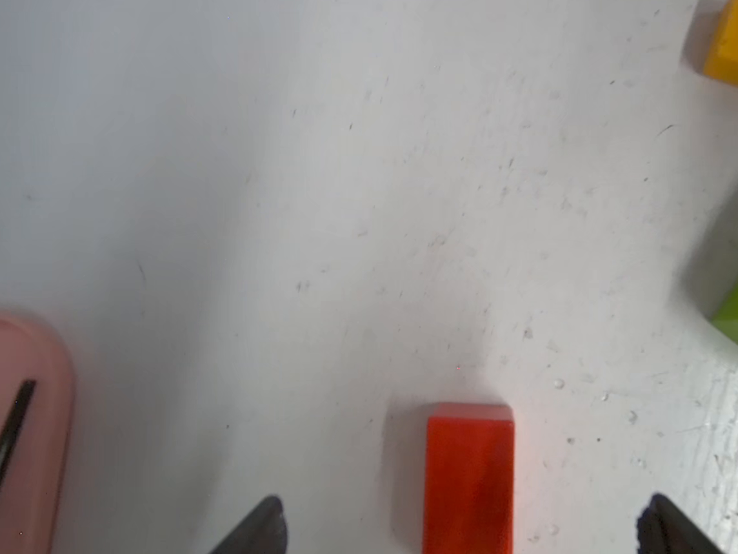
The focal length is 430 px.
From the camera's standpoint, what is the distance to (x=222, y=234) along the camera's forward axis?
210 mm

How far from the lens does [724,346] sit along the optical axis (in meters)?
0.14

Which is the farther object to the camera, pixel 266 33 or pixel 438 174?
pixel 266 33

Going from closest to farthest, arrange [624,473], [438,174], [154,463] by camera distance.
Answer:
[624,473], [438,174], [154,463]

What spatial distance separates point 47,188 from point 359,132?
0.492 ft

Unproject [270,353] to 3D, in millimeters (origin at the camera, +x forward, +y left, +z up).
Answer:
(196, 39, -30)

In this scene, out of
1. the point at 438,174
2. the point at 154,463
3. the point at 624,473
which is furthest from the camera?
the point at 154,463

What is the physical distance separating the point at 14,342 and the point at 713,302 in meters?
0.29

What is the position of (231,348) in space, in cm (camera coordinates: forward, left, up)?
(20.2, 5.5, -2.8)

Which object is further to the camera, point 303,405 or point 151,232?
point 151,232

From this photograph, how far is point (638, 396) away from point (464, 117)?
0.419 feet

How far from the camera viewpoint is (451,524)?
0.14 metres

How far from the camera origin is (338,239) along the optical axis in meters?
0.19

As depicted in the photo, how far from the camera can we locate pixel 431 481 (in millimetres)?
141

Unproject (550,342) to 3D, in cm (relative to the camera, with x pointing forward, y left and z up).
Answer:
(16.1, -7.2, -2.4)

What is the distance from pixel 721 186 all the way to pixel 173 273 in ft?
0.77

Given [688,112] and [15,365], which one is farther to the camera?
[15,365]

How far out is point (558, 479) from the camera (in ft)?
0.51

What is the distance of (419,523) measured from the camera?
16.9 cm

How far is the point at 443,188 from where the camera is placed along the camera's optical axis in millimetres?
181

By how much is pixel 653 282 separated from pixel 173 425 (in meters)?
0.20

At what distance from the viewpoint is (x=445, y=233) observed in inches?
7.04
